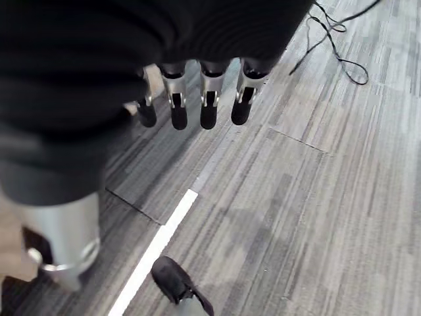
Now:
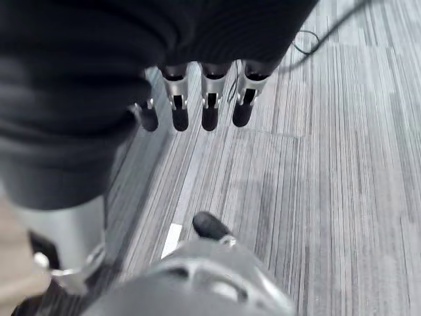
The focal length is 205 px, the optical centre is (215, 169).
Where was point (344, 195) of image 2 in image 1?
on the gripper
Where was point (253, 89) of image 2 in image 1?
on the gripper
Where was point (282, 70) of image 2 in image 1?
on the gripper
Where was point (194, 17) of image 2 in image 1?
on the gripper
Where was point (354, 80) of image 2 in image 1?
on the gripper
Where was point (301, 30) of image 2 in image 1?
on the gripper
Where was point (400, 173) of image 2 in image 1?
on the gripper
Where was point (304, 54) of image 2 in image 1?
on the gripper
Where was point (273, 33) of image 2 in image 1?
on the gripper
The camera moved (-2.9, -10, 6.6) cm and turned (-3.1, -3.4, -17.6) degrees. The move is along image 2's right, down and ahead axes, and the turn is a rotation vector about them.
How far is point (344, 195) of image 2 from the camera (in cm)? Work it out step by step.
Same point in image 1: it moves with the camera, so can't triangulate
Depth by eye: about 7.5 cm
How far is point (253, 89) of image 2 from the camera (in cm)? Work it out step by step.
Same point in image 1: it moves with the camera, so can't triangulate
Depth by eye: about 16.3 cm
